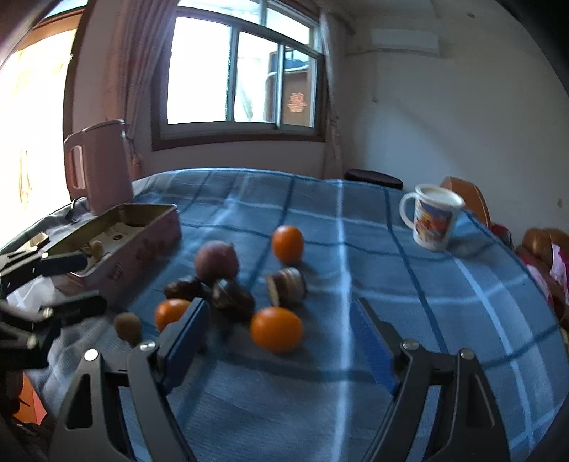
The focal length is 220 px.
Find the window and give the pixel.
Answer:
(242,76)

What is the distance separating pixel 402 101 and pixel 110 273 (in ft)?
8.86

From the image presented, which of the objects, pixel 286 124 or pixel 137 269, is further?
pixel 286 124

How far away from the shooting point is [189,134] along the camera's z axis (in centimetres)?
120.9

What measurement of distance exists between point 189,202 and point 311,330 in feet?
1.26

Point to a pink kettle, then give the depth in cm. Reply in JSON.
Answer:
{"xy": [98, 167], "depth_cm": 36.3}

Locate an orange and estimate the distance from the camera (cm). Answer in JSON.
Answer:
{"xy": [276, 329], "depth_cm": 15.1}

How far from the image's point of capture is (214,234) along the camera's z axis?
326 millimetres

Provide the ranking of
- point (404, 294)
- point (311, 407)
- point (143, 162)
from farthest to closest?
1. point (143, 162)
2. point (404, 294)
3. point (311, 407)

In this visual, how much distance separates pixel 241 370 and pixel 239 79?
6.078ft

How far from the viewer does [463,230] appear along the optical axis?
1.022 ft

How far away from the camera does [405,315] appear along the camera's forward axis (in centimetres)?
19.2

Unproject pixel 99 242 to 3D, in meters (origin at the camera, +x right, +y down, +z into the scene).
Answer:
(-0.269, -0.002, 0.247)

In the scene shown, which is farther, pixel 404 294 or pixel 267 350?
pixel 404 294

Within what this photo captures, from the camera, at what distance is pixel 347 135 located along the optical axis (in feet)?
7.71

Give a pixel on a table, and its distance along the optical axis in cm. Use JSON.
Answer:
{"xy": [356, 409], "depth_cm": 11.0}

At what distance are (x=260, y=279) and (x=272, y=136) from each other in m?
1.74

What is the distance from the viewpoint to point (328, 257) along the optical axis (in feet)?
0.93

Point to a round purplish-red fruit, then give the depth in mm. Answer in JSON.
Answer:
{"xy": [216, 262], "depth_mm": 200}

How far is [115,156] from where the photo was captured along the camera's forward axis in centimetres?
38.6

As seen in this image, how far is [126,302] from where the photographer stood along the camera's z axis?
0.611ft

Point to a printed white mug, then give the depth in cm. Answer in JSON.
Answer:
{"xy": [432, 221], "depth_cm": 29.6}

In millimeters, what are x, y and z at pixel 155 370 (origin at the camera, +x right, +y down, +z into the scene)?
(-45, 47, 61)
